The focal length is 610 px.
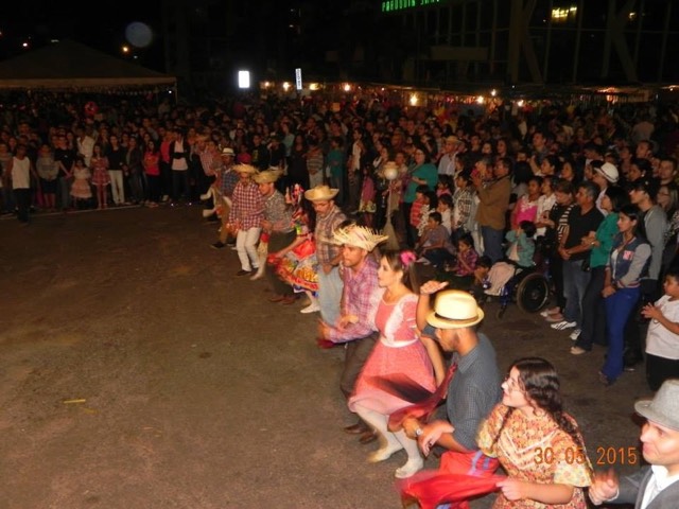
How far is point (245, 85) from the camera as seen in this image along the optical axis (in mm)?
34906

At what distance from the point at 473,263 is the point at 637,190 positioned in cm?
240

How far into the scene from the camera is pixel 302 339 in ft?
22.7

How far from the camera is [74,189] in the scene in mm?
13195

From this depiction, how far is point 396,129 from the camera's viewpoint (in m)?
13.6

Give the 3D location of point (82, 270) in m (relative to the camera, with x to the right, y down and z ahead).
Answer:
(-3.96, 0.25, 9.46)

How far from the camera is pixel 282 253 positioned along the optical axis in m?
7.54

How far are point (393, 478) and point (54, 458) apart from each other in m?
2.67

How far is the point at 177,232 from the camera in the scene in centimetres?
1159

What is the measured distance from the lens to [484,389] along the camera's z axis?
129 inches

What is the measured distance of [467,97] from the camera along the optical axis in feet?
68.8

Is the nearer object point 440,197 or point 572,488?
point 572,488

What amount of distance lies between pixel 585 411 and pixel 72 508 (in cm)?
414

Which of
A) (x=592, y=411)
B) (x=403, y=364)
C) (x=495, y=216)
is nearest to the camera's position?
(x=403, y=364)

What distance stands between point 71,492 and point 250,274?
493cm

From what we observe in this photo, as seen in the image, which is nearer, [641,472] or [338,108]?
[641,472]

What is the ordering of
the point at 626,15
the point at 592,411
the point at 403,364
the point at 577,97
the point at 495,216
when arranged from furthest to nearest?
the point at 626,15 > the point at 577,97 > the point at 495,216 > the point at 592,411 > the point at 403,364

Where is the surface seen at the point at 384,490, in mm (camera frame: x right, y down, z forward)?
(325, 1704, 4434)

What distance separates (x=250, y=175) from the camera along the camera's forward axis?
28.4ft

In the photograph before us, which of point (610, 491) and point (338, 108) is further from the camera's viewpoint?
point (338, 108)

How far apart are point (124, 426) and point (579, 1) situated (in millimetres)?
28935

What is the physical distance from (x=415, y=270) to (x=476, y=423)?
1523mm

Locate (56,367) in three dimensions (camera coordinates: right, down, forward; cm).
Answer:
(-292, 117, 635)
